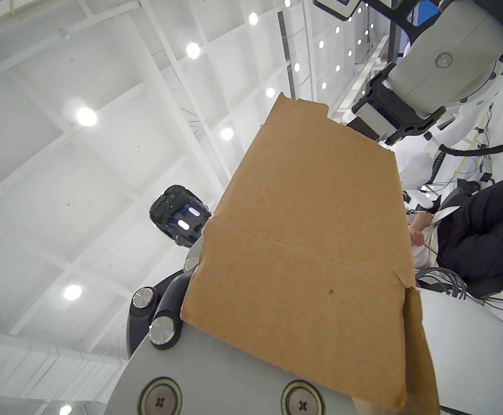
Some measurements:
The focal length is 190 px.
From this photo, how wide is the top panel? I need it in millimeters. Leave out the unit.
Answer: 79
